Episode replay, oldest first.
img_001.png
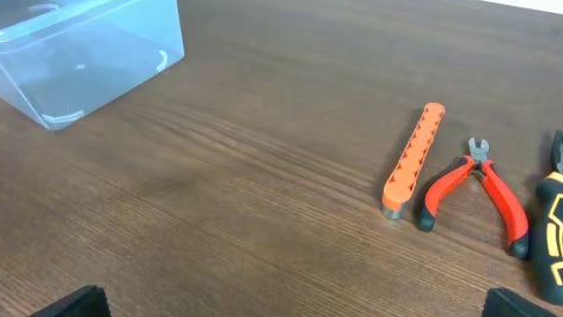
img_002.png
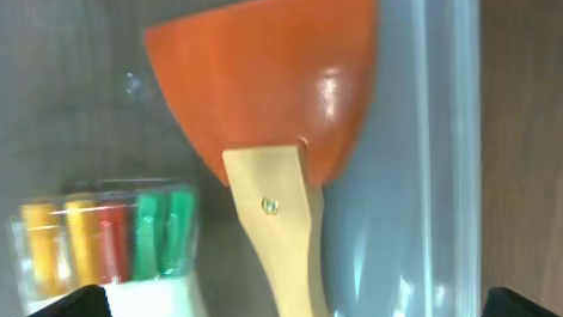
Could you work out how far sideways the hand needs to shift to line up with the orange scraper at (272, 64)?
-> 0.8 centimeters left
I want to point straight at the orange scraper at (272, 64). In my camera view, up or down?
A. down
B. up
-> B. up
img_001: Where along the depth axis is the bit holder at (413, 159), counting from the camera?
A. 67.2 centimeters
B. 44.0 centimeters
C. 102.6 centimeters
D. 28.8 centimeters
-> D. 28.8 centimeters
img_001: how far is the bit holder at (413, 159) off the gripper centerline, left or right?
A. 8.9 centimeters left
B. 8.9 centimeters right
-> B. 8.9 centimeters right
